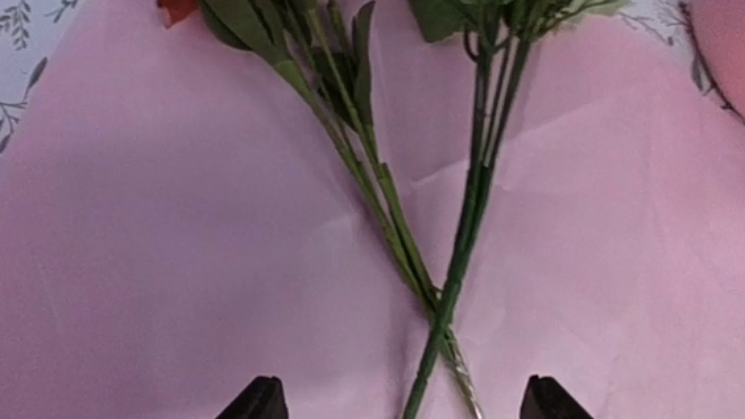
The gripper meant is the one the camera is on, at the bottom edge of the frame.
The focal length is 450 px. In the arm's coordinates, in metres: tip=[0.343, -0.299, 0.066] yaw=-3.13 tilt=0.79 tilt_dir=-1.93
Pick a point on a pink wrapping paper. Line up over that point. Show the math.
Pink wrapping paper: pixel (183, 251)
Spot straight below the gripper: (347, 364)
Offset right in the image ≈ -0.058 m
Offset up in the image ≈ 0.037 m
Image right, in the arm's axes = (cos(yaw), sin(yaw)) = (cos(-3.13), sin(-3.13)) = (-1.000, -0.012)
Image up, in the arm's axes = (-sin(yaw), cos(yaw)) = (0.012, -1.000)
Move = offset right × image right + offset up × image up = -0.058 × (-1.000, -0.012) + 0.037 × (0.012, -1.000) = (0.058, -0.036) m
Target = tip + move = (0.343, -0.299) + (0.058, -0.036) = (0.401, -0.335) m
Length of the move = √(0.058² + (-0.036)²) = 0.068 m
Lined up already (within 0.02 m)? 0.068 ≥ 0.02, so no
